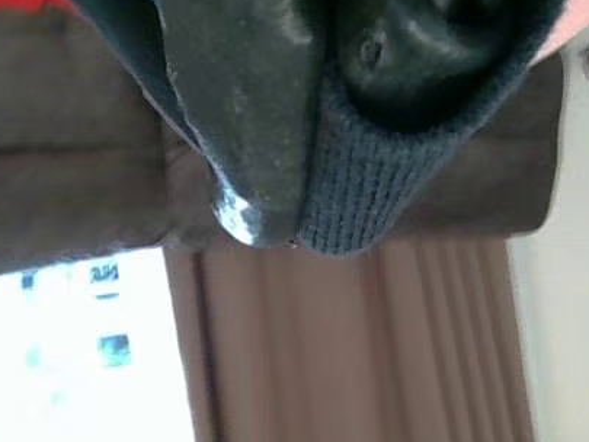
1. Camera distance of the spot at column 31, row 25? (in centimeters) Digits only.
91
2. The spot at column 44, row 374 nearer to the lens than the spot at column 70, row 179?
no
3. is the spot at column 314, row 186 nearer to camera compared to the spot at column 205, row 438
yes
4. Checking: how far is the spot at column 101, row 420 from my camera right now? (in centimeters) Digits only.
125
